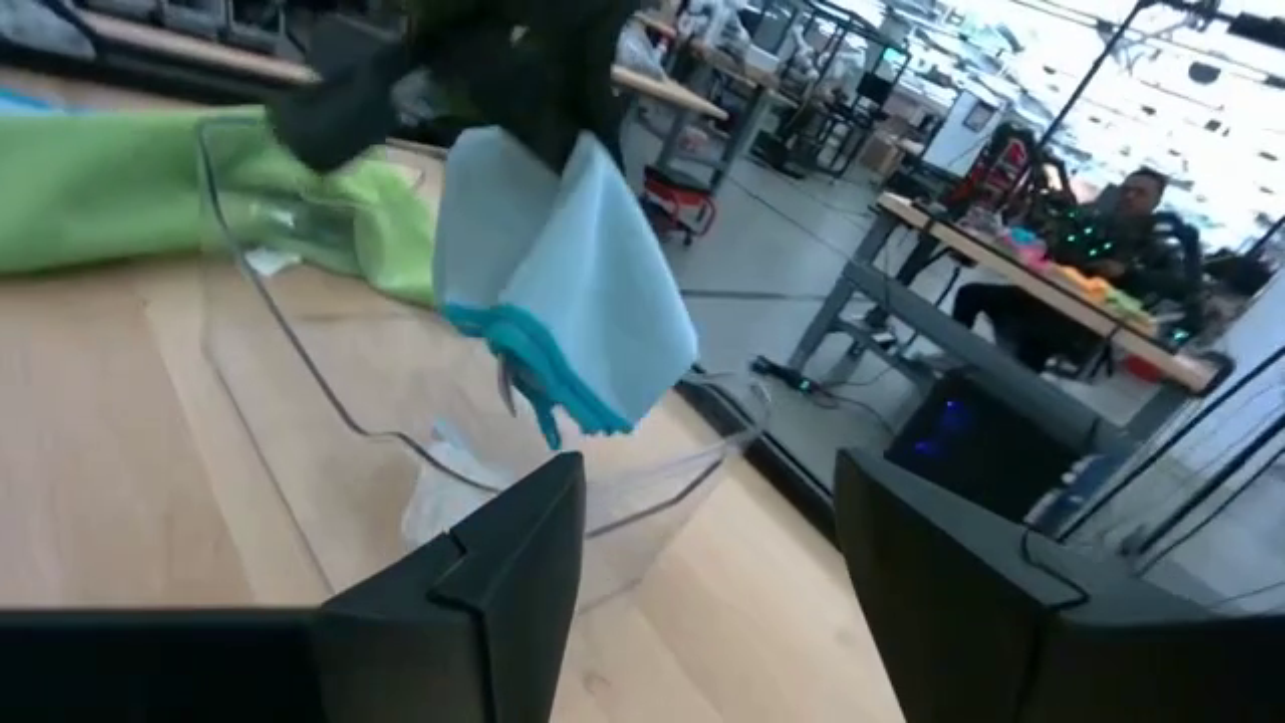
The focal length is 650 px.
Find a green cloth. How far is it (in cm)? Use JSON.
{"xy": [101, 169], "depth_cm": 32.1}
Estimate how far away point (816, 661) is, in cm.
31.6
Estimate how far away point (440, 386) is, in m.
0.368
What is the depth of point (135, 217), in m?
0.334
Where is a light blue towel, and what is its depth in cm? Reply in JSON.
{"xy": [555, 288], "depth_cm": 24.6}
